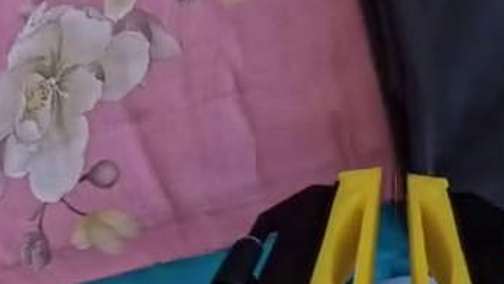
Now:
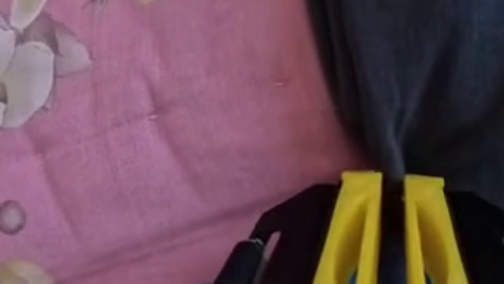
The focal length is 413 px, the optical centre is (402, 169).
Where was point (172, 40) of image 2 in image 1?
[251, 36]
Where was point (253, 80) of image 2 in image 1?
[318, 70]
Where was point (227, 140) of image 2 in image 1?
[296, 116]
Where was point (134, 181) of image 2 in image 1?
[218, 146]
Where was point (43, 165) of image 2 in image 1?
[138, 132]
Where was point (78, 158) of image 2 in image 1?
[170, 126]
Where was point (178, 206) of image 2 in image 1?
[254, 167]
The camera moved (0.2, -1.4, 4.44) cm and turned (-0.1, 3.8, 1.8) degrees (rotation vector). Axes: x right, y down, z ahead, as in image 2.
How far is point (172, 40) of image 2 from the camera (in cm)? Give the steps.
In image 1: (251, 36)
Lens distortion: too large to triangulate
Estimated depth ≈ 15.9 cm
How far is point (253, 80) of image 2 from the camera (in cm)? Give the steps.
In image 1: (318, 70)
Lens distortion: too large to triangulate
Estimated depth ≈ 16.4 cm
